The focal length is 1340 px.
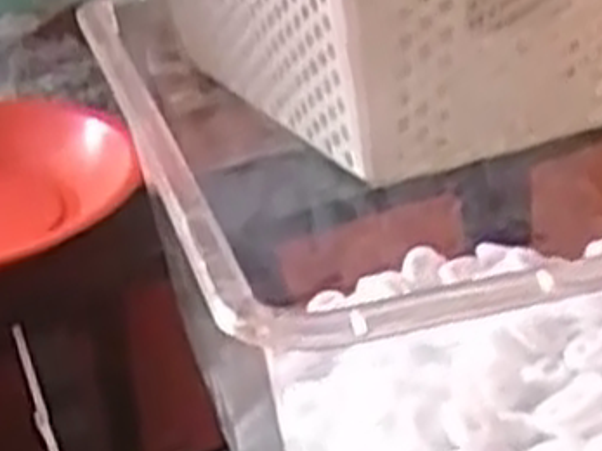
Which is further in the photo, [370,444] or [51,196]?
[51,196]

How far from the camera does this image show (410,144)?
68.8 centimetres

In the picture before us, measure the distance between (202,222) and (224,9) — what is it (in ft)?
1.018

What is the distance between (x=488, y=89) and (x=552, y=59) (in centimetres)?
3.9

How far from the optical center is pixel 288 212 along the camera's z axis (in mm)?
682

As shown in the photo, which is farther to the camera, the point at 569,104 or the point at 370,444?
the point at 569,104

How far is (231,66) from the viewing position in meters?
0.805

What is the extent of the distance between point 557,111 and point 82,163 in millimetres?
258

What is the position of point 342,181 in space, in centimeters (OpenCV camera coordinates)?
(2.2, -2.3, 70.1)

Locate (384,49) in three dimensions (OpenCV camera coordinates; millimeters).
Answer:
(41, -87, 655)

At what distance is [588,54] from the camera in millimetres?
712

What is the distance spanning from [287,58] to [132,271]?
145 millimetres

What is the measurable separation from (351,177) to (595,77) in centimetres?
14.9

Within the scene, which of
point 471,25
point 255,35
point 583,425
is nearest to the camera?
point 583,425

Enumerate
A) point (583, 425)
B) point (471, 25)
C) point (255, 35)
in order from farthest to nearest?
point (255, 35)
point (471, 25)
point (583, 425)

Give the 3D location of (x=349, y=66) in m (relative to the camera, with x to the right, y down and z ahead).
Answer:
(0.025, -0.080, 0.674)

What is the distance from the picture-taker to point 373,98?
66.6 centimetres

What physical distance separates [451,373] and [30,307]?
334mm

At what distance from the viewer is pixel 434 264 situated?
0.589 meters

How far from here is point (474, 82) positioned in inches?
27.24

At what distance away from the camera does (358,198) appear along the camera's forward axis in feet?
2.246

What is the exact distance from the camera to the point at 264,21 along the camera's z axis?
717 mm
